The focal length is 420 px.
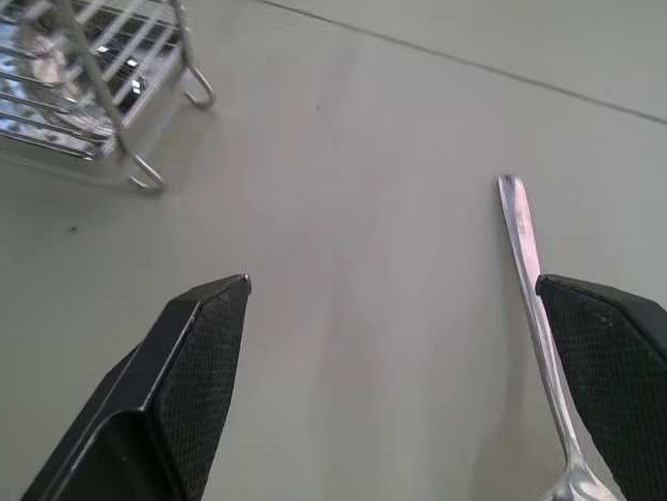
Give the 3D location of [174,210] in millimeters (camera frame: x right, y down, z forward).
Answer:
(-69, -17, 180)

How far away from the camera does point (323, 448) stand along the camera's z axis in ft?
0.46

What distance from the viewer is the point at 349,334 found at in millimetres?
163

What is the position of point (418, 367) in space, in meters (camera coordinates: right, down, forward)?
(0.033, 0.045, 0.160)

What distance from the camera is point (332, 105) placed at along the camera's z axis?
0.729 feet

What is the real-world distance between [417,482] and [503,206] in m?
0.13

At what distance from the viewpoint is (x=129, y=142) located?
179 mm

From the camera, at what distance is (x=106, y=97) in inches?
6.17

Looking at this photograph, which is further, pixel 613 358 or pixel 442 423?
pixel 442 423

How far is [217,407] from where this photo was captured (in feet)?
0.26

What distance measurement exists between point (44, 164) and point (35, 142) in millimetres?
14

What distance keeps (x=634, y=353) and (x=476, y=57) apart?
0.783 feet

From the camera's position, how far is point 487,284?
0.18 metres

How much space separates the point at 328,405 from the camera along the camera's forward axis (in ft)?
0.48

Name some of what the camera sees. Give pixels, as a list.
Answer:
- metal spoon (534, 316)

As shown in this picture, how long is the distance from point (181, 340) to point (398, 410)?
0.348ft

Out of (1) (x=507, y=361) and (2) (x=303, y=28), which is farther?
(2) (x=303, y=28)
